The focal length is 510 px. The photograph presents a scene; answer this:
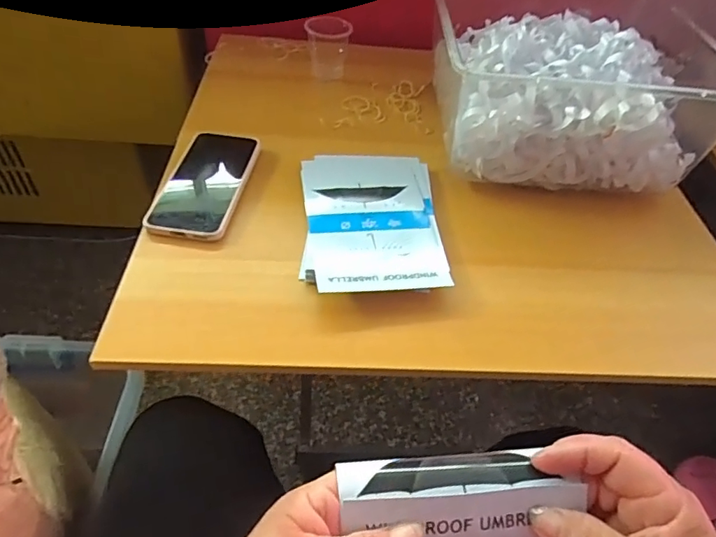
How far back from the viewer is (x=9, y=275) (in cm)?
115.1

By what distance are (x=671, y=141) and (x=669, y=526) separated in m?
0.45

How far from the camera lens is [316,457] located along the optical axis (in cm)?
91.7

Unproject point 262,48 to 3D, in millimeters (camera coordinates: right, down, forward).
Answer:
(-146, -337, 781)

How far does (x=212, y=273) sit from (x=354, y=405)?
0.63m

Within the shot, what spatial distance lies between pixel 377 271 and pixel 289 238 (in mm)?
101

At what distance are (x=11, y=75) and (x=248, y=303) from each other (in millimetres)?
803

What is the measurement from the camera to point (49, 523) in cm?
41.2

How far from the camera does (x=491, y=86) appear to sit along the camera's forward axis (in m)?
0.53

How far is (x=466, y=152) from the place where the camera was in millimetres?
535

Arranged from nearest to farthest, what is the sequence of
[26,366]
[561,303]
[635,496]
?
1. [635,496]
2. [561,303]
3. [26,366]

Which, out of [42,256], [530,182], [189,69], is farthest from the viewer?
[42,256]

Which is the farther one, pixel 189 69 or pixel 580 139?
pixel 189 69

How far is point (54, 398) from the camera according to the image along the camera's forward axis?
76.5 cm

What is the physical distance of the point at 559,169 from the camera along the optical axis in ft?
1.80

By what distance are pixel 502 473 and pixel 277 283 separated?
0.26 metres

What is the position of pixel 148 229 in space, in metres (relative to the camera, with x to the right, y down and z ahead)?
(-0.199, -0.037, 0.486)

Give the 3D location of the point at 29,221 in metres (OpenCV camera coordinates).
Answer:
(-0.816, -0.117, 1.274)

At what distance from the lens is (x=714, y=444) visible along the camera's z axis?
0.95 metres

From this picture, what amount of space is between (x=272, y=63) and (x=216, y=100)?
0.461 feet

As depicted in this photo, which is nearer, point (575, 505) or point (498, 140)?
point (575, 505)

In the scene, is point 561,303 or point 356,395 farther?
point 356,395

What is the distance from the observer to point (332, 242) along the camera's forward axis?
477mm
